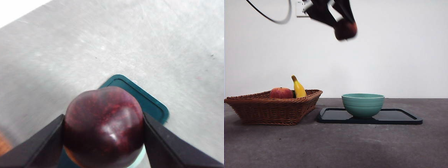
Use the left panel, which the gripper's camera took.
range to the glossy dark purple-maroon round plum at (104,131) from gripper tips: 0.026 meters
